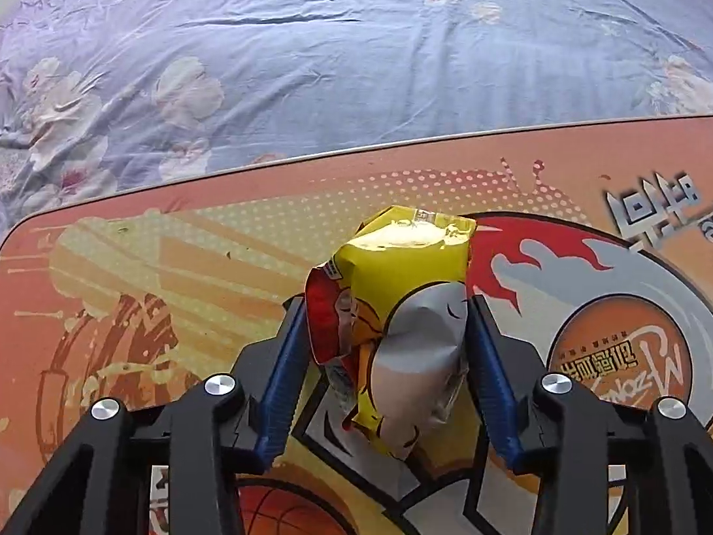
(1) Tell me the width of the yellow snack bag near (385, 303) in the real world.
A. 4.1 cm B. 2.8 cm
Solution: A
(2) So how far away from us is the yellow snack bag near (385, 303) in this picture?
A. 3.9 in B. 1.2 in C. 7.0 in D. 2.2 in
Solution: A
